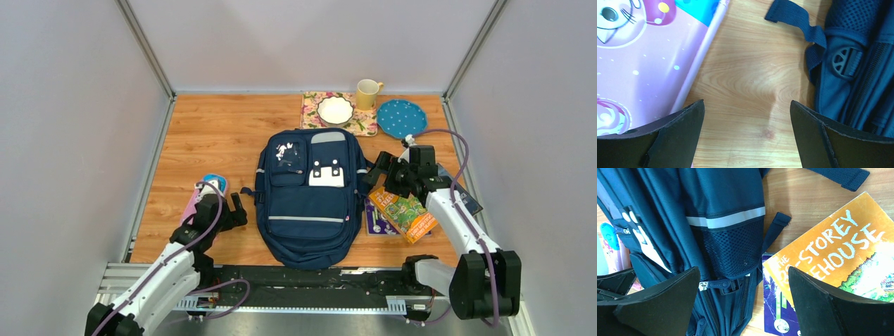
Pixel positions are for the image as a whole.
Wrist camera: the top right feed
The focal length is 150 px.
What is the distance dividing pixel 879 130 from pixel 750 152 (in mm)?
128

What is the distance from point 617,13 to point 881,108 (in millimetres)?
221

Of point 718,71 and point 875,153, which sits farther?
point 718,71

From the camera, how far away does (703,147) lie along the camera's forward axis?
0.519 feet

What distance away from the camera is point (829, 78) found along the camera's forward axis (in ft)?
0.507

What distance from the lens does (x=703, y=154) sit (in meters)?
0.159

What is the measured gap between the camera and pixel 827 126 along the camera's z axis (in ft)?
0.278

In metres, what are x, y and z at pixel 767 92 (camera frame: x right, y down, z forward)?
(0.021, 0.008, 0.169)

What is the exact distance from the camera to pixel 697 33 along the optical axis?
0.356ft

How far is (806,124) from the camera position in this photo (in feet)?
0.354

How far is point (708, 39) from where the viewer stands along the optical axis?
0.374 ft

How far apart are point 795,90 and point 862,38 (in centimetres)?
8.2

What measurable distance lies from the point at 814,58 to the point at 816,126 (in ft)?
0.303

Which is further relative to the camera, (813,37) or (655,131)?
(813,37)

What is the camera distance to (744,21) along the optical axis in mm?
154

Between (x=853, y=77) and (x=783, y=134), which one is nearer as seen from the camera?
(x=853, y=77)

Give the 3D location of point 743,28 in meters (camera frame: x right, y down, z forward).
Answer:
(-0.005, -0.059, 0.155)
